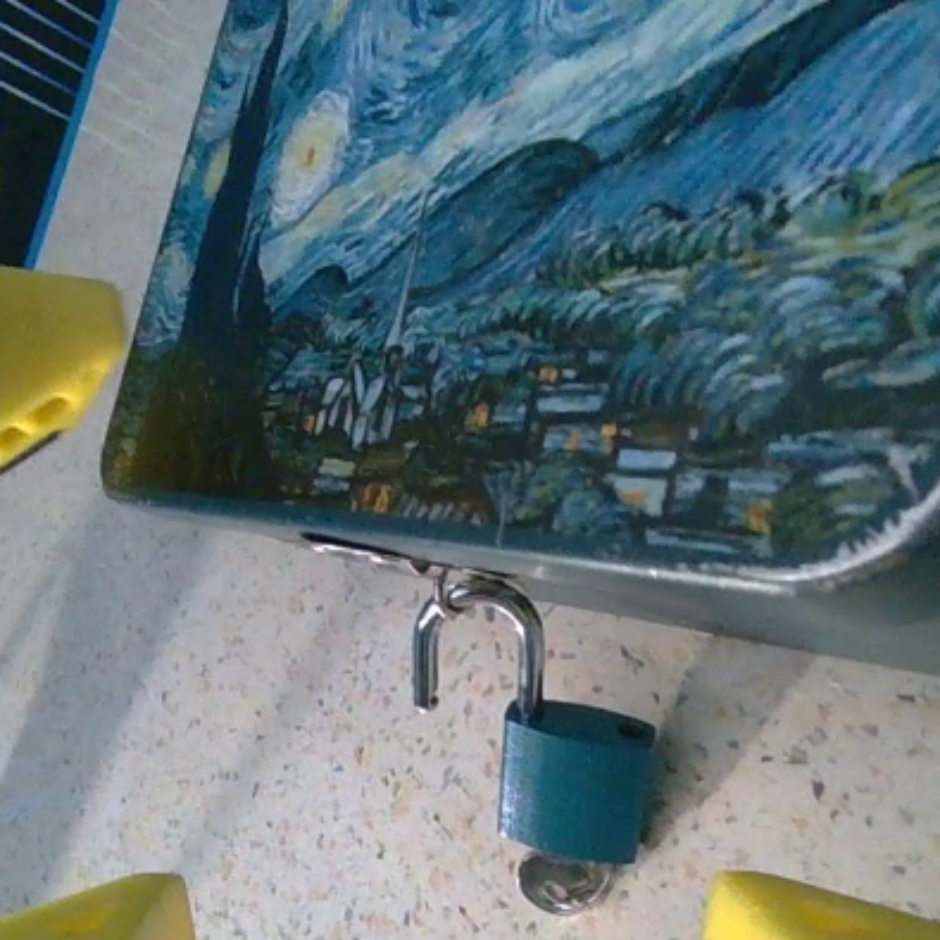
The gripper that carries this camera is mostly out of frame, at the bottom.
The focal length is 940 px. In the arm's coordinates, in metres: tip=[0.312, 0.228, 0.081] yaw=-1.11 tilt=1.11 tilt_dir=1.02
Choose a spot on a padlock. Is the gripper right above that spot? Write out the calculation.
Padlock: at (579, 760)
Going straight down, the gripper lands at: (800, 933)
Gap right in the image ≈ -0.022 m
Gap up in the image ≈ 0.027 m
Image right, in the arm's axes = (cos(yaw), sin(yaw)) = (cos(-1.11), sin(-1.11)) = (0.445, -0.896)
Image up, in the arm's axes = (-sin(yaw), cos(yaw)) = (0.896, 0.445)
Move = gap right × image right + gap up × image up = -0.022 × (0.445, -0.896) + 0.027 × (0.896, 0.445) = (0.014, 0.032) m
New position = tip + move = (0.312, 0.228) + (0.014, 0.032) = (0.326, 0.260) m
Length of the move = √(0.014² + 0.032²) = 0.035 m
Lined up (within 0.02 m)? 0.035 ≥ 0.02, so no
